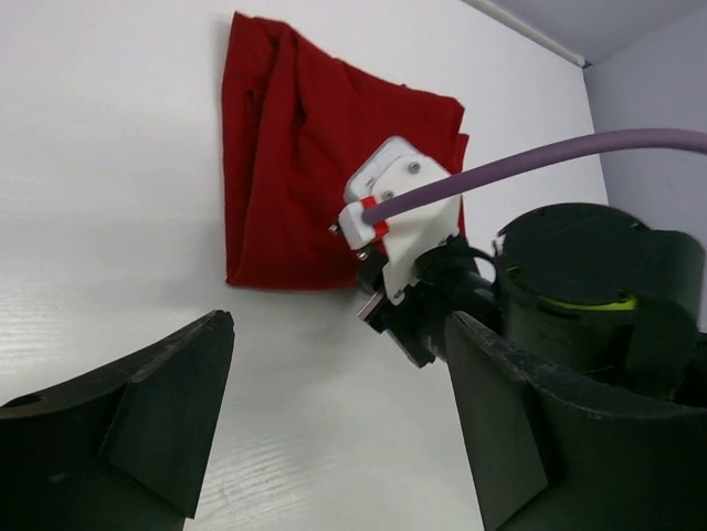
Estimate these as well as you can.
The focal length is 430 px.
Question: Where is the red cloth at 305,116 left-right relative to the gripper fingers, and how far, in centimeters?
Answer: 3.3 cm left.

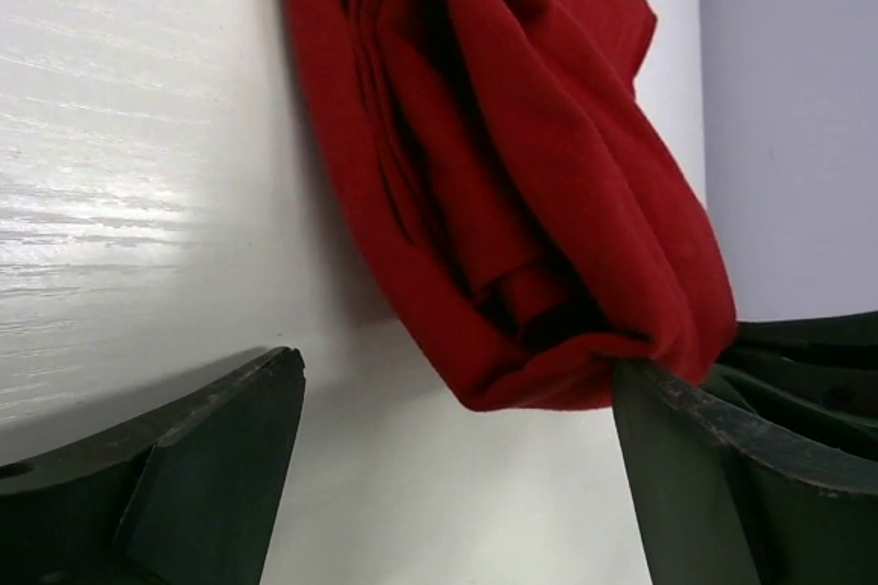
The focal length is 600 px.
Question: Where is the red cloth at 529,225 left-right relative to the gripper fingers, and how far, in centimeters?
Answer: 1.9 cm right.

